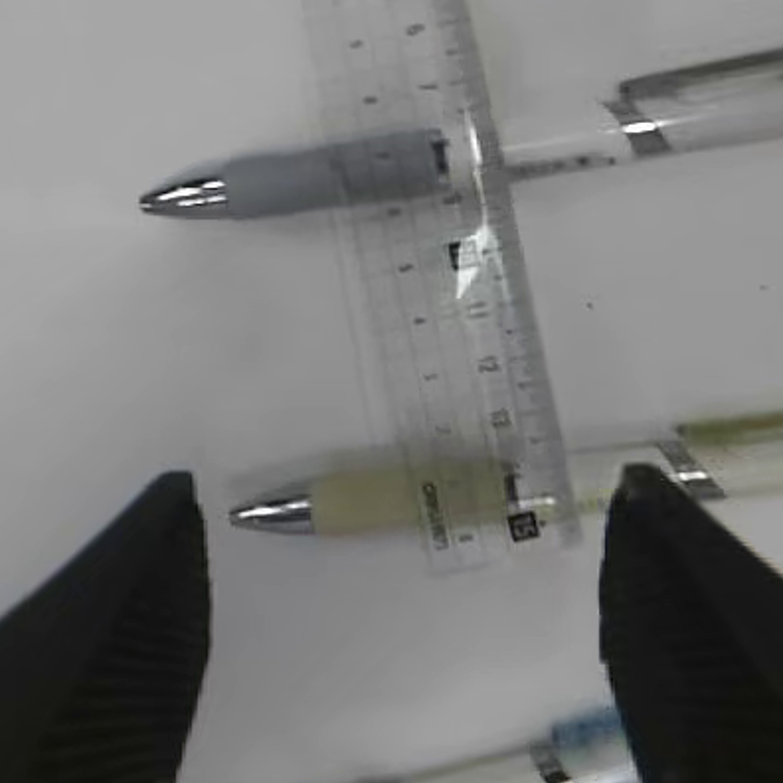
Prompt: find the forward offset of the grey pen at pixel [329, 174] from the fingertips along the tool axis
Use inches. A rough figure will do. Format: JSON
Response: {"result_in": 3}

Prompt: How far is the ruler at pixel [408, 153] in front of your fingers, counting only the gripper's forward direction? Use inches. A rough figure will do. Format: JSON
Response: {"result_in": 3}

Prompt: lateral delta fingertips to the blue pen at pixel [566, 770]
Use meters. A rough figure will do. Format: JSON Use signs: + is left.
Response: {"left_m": -0.03}

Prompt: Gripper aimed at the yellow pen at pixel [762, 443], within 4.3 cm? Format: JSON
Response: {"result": false}

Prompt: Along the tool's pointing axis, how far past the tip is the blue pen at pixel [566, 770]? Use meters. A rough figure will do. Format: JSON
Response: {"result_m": 0.04}

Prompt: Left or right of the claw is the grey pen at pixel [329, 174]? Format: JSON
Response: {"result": "left"}

